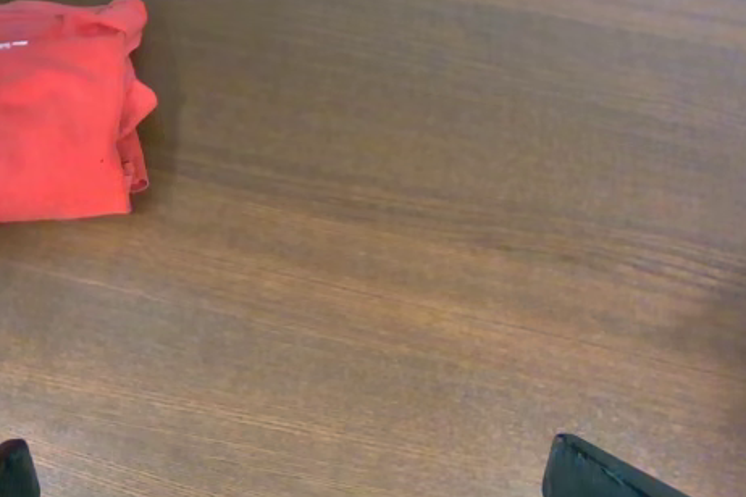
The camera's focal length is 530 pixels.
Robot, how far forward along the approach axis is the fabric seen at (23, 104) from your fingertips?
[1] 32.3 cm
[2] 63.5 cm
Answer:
[1]
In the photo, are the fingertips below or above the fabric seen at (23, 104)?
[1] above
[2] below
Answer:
[2]
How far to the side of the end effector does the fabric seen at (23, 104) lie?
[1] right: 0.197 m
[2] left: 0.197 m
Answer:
[2]
